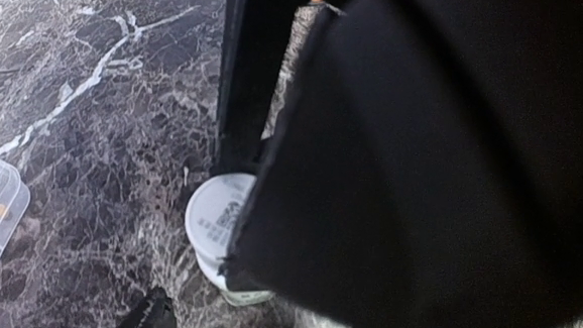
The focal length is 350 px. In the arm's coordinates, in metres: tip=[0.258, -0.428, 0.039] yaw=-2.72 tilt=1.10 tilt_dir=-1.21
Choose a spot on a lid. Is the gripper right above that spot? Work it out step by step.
Lid: pixel (218, 201)
Where the gripper would land: (255, 312)
Gap right in the picture ≈ -0.015 m
Gap up in the picture ≈ 0.021 m
Picture right, in the arm's axes = (cos(yaw), sin(yaw)) = (cos(-2.72), sin(-2.72)) = (-0.912, -0.409)
Picture up, in the arm's axes = (-sin(yaw), cos(yaw)) = (0.409, -0.912)
Move = gap right × picture right + gap up × picture up = -0.015 × (-0.912, -0.409) + 0.021 × (0.409, -0.912) = (0.022, -0.013) m
Goal = tip + move = (0.258, -0.428) + (0.022, -0.013) = (0.280, -0.441) m
Length of the move = √(0.022² + (-0.013)²) = 0.026 m
Lined up (within 0.02 m)? 0.026 ≥ 0.02, so no
